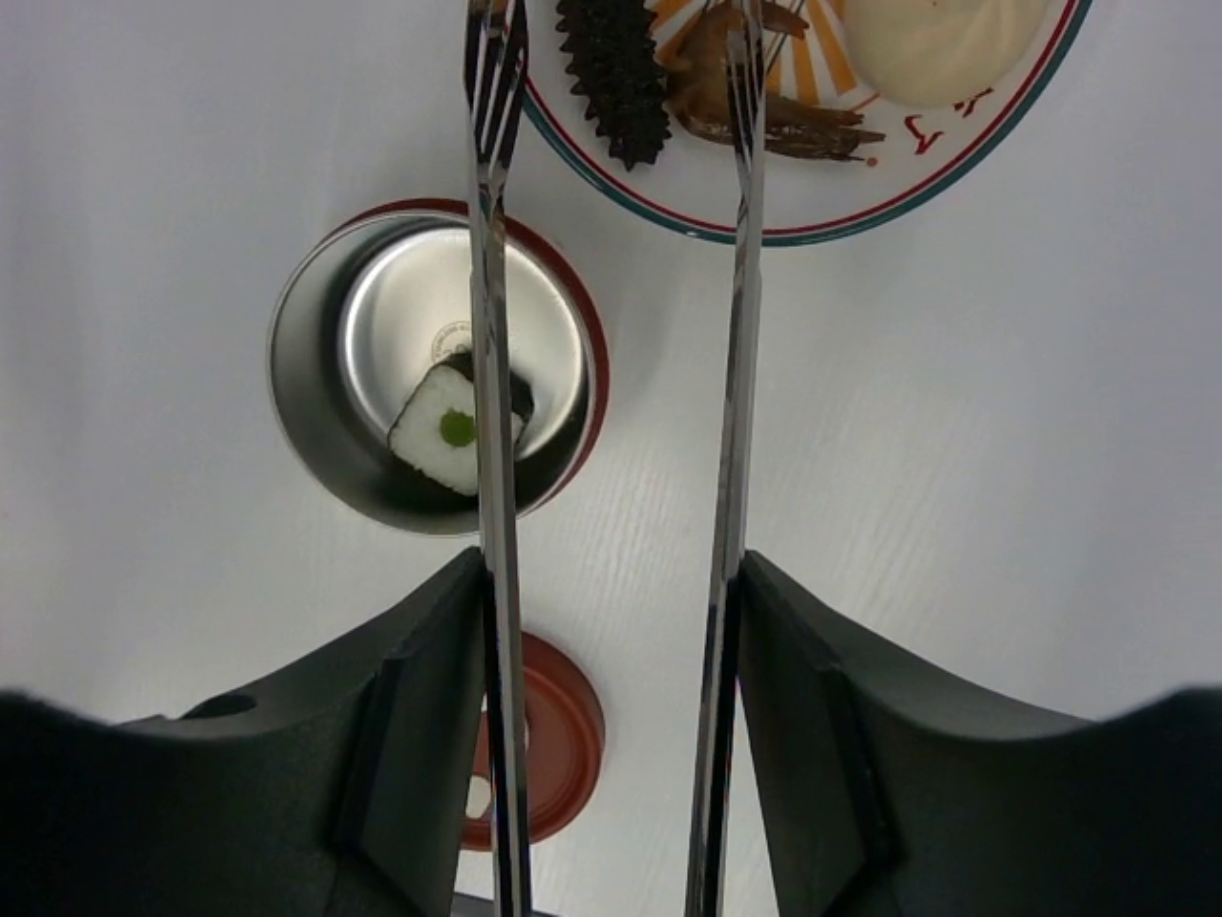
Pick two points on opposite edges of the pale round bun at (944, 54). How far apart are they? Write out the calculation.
Real size ≈ 5.0 cm
Endpoints: (850, 54), (1022, 54)
Size in pixels = 1022 - 850 = 172 px
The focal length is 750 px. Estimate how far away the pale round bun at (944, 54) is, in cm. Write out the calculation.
Distance from the camera = focal length × real size / size in pixels = 750 × 5.0 / 172 = 21.8 cm
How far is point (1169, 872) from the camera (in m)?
0.036
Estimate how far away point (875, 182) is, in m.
0.256
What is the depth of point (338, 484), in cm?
26.2
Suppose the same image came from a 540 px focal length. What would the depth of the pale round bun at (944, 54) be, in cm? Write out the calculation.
Distance from the camera = focal length × real size / size in pixels = 540 × 5.0 / 172 = 15.7 cm
